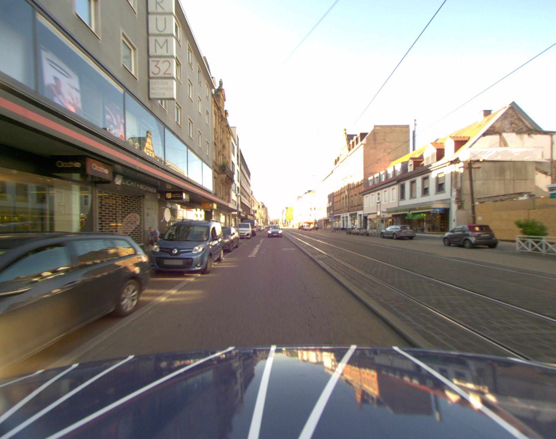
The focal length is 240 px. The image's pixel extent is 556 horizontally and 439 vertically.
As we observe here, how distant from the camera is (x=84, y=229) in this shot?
25.9 feet

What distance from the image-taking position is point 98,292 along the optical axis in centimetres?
328

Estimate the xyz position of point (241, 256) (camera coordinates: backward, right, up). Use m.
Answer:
(-12.80, -2.16, -2.03)

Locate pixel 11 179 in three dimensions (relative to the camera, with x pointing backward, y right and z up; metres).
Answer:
(-6.64, -7.77, 1.15)

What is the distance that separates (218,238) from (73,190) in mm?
5048

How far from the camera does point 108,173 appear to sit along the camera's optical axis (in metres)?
7.22

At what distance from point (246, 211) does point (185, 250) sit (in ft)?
171

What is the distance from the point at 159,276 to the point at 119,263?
3562 millimetres

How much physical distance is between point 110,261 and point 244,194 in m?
51.2

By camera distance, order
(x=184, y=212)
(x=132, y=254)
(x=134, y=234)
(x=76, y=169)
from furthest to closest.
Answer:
(x=184, y=212)
(x=134, y=234)
(x=76, y=169)
(x=132, y=254)

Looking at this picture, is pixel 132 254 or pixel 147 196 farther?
pixel 147 196

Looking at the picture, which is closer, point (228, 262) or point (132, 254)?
point (132, 254)

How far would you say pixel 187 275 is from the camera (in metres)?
6.86

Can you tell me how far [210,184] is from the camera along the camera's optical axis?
24.3 metres

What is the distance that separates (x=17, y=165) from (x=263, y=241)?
18473 mm

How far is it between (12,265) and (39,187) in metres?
8.31

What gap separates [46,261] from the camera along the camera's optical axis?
2779 millimetres

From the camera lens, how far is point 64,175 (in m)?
6.16

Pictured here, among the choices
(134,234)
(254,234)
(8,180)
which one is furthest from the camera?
(254,234)

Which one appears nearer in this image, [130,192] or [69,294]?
[69,294]

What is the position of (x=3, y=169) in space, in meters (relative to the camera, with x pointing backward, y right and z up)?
(-5.52, -6.66, 1.19)

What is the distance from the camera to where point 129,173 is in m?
7.98

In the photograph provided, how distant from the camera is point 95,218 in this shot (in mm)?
8401
